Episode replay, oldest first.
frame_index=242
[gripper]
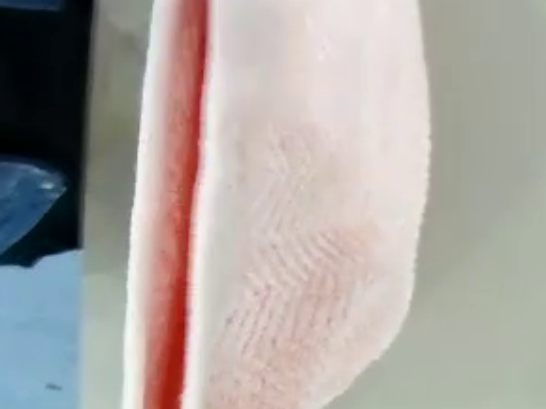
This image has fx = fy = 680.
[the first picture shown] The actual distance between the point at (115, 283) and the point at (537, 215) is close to 39.7cm.
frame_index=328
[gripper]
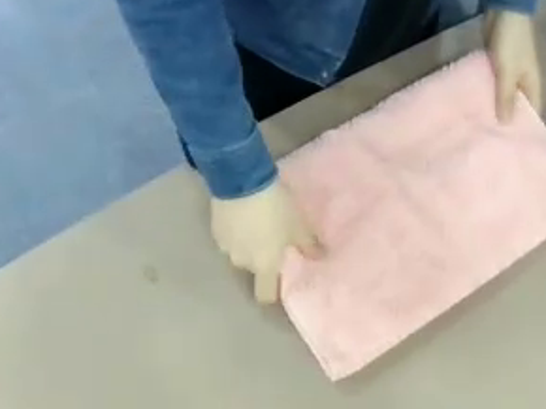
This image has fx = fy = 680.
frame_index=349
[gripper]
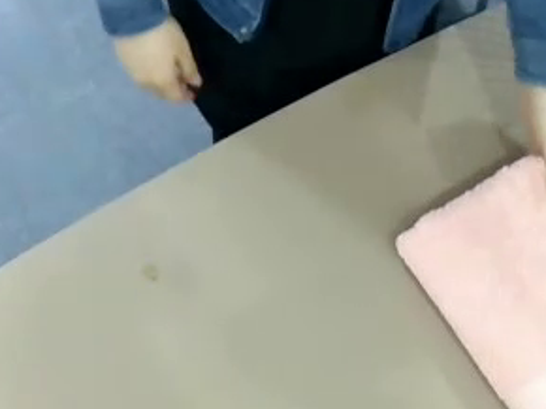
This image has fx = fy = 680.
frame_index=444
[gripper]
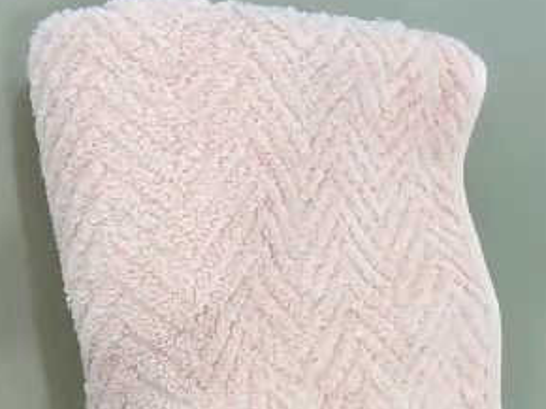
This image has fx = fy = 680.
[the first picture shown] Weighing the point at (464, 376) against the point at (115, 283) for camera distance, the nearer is the point at (464, 376).
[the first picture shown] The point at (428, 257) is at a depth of 55.9cm.
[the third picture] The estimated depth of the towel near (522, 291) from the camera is 69.1cm.
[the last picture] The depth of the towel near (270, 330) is 23.6cm.
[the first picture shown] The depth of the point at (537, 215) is 52.8cm.
